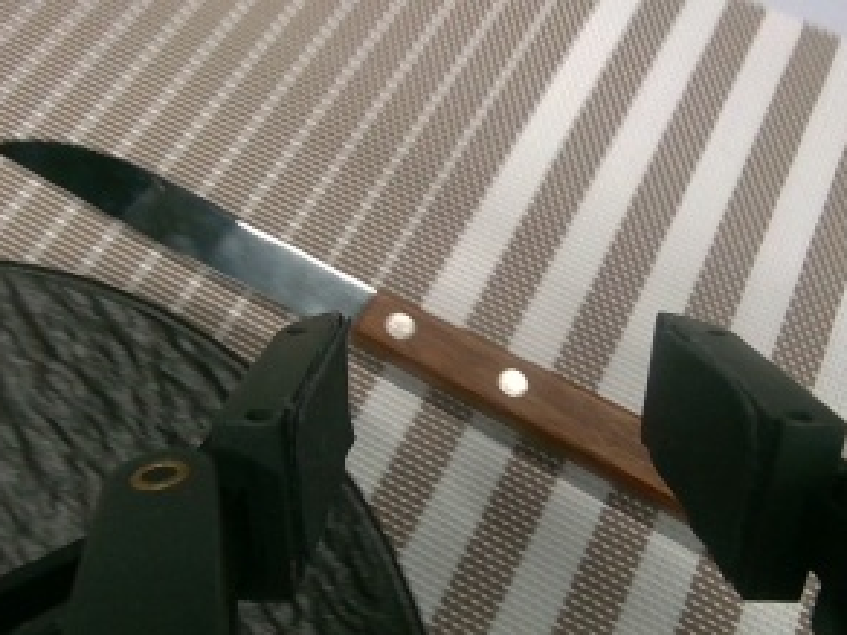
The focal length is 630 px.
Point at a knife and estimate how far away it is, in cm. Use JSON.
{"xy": [564, 416], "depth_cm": 13.2}
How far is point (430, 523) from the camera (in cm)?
13.5
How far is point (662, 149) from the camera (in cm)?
16.6
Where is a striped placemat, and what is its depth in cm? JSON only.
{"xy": [569, 166], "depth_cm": 16.3}
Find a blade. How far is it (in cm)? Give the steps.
Location: (187, 224)
Endpoints: (169, 248), (196, 196)
Size in pixels = √((196 - 169)² + (248 - 196)²) = 59 px
Actual size ≈ 1.5 cm
Depth = focal length · actual size / size in pixels = 630 · 1.5 / 59 = 16.0 cm
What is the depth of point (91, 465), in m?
0.121
